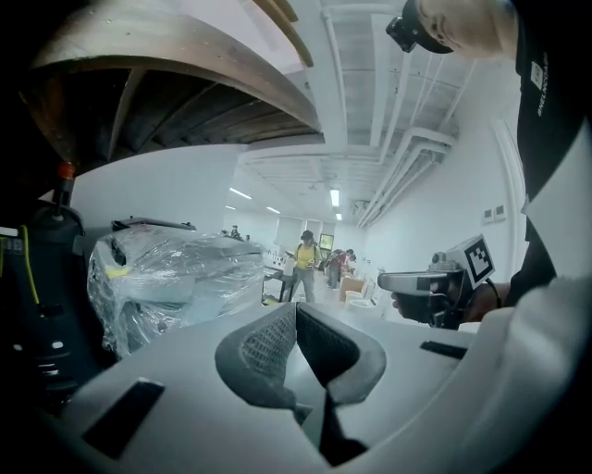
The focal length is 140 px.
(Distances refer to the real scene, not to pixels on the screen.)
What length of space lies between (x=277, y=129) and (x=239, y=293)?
65.52 inches

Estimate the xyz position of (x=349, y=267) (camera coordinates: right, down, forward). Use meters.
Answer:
(1.589, 0.957, 3.900)

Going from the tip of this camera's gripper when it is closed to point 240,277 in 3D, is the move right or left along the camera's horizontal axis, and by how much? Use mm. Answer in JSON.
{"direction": "left", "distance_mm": 217}

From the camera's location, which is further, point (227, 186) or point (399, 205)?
point (399, 205)

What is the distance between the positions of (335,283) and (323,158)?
11.356 ft

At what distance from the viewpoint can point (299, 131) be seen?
5.041ft

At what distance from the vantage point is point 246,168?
9.922 feet

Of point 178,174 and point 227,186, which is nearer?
point 178,174

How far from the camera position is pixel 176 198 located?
1.270 meters

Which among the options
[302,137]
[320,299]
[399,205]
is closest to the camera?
[302,137]

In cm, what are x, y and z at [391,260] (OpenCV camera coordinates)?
(177.2, 48.0, 225.4)

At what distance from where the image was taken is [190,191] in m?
1.420

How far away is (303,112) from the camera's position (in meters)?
0.851

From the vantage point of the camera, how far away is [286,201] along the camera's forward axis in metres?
4.194

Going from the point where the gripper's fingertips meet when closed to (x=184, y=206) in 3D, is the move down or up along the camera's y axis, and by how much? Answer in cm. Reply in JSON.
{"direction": "up", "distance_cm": 37.8}

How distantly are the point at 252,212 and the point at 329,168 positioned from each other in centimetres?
263.4

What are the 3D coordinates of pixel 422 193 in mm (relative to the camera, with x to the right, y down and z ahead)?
(1718, -547, 1473)

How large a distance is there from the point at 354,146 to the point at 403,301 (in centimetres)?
192.2

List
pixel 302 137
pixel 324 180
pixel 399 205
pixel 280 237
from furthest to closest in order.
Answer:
pixel 280 237
pixel 324 180
pixel 399 205
pixel 302 137

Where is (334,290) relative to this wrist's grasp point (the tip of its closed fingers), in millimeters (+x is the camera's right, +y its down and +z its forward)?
(1160, 1598, 3798)

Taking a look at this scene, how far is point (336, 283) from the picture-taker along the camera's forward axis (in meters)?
4.038

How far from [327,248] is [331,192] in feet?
7.212

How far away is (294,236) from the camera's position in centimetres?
441.0

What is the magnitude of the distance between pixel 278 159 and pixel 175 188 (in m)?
1.599

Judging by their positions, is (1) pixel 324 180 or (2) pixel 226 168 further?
(1) pixel 324 180

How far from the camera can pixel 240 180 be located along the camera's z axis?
3506 mm

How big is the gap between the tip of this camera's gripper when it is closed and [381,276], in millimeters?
164
